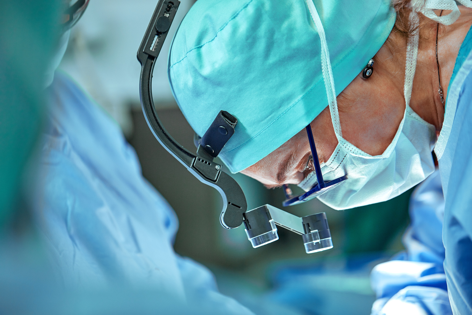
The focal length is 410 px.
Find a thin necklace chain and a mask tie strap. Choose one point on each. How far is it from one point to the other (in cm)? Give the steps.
Thin necklace chain: pixel (438, 64), depth ≈ 33.1 cm
Mask tie strap: pixel (410, 59), depth ≈ 33.4 cm
Gap in the image plane ≈ 2.1 cm
Depth gap = 33.4 − 33.1 = 0.3 cm
Distance = √(gap in the image plane² + depth gap²) = √(2.1² + 0.3²) = 2.1 cm
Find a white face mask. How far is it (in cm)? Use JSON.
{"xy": [384, 165], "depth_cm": 35.7}
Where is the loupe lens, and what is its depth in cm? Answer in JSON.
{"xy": [260, 226], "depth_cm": 33.6}
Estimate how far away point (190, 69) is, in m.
0.335
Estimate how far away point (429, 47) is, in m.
0.332
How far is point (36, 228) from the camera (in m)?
0.408
